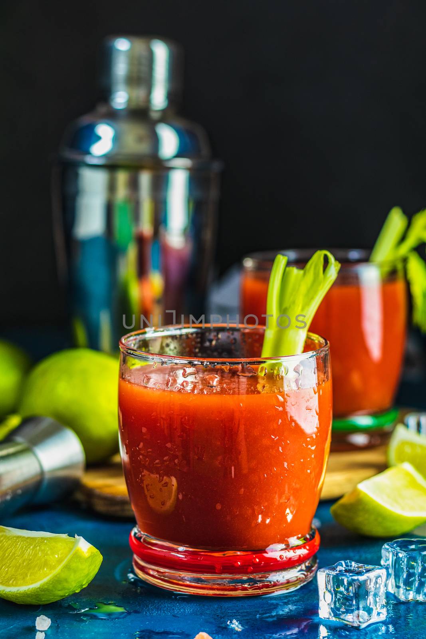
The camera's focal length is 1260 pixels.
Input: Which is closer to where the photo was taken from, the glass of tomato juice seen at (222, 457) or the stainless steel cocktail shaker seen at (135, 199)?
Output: The glass of tomato juice.
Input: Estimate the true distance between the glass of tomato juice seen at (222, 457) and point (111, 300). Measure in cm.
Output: 23.4 cm.
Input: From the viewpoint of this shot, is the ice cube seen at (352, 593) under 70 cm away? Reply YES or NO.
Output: YES.
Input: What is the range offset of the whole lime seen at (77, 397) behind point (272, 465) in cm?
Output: 11.3 cm.
